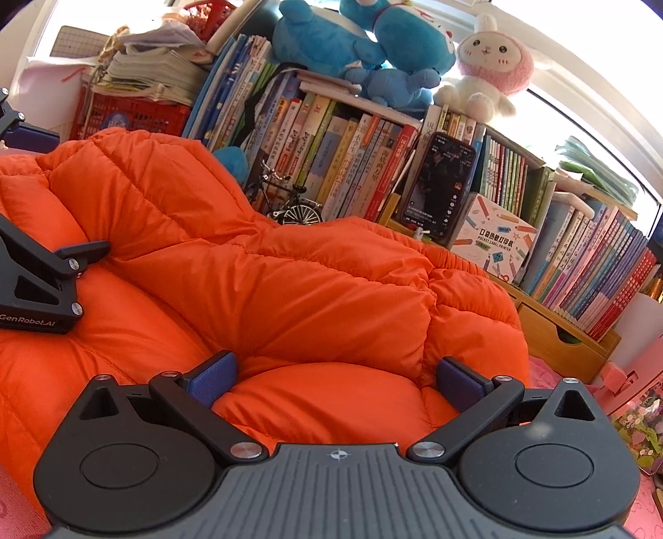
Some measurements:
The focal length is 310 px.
Checking: how far is the phone at (439, 187) from the model bicycle at (290, 203), in cm? Round it. Write numbers in words.
Answer:
Twenty-three centimetres.
How long would a straight line from the spot at pixel (509, 310) to the spot at pixel (570, 273) be, in cm? Round it. Write numbers in words.
Answer:
Thirty-seven centimetres.
Compute the depth of the phone at (439, 187) in camera coordinates. Use cm. Round it. Write numbers in words.
Answer:
Forty-three centimetres.
In three-dimensional space, how far apart are the spot at pixel (345, 115) and the spot at pixel (152, 309), in cm? Round it. Write numbers in words.
Answer:
Forty-three centimetres.
Please report the distance between the lens and the model bicycle at (290, 203). Use cm. Round it. Write numbers in words.
Answer:
Forty-seven centimetres.
